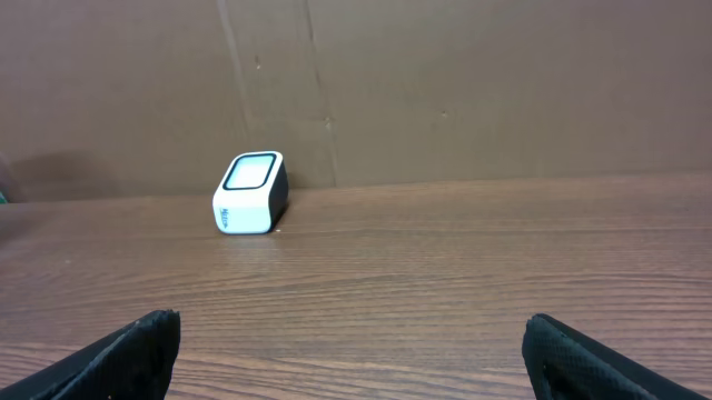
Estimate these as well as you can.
Compared with pixel [151, 328], is pixel [277, 29] closer to the camera? Answer yes or no.
=> No.
If you stretched a string from pixel [69, 300] straight to pixel [92, 197], how long would it be? [meters]
=> About 0.426 metres.
How far into the scene is pixel [92, 197], counting from the camera? [meters]
=> About 0.784 metres.
How far is pixel [444, 202] from me, looking through this camera? [meters]
=> About 0.547 metres.
Guess how far pixel [377, 37] is from the lens. [meters]
=> About 0.539 metres.
If you measured from the camera, how much farther would pixel [164, 177] be than pixel [69, 300]? [meters]
=> About 0.282 metres.
